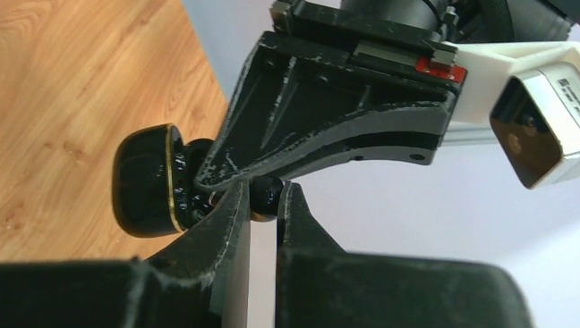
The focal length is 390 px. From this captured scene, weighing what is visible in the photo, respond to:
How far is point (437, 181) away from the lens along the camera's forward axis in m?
0.746

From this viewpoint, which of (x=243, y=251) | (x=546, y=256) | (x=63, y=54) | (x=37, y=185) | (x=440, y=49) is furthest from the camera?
(x=546, y=256)

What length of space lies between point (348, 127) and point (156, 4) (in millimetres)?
459

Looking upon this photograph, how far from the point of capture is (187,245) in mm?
87

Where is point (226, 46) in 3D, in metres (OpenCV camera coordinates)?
(-0.123, -0.226, 0.723)

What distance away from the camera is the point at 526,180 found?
0.593 feet

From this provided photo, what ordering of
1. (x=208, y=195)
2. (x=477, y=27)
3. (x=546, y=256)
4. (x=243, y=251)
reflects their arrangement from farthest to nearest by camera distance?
(x=546, y=256) → (x=477, y=27) → (x=208, y=195) → (x=243, y=251)

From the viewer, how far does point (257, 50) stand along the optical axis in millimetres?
192

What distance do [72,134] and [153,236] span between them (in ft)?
0.902

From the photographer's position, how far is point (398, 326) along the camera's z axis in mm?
31

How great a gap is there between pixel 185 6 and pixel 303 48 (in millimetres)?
565

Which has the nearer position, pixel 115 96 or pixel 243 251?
pixel 243 251

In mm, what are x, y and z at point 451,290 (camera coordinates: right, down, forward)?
(13, 10, 33)

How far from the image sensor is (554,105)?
0.157 m

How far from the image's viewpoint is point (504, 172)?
2.293ft

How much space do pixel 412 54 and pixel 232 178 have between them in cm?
10.1

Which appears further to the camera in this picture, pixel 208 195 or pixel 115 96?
pixel 115 96

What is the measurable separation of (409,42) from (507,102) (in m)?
0.052

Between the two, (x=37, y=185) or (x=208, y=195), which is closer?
(x=208, y=195)

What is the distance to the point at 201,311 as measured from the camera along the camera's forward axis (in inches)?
1.98

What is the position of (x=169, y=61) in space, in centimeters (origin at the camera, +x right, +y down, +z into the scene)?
(-17.8, -15.2, 55.4)

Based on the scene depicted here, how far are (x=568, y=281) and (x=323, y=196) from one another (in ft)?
1.616

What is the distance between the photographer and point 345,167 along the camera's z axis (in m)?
0.831
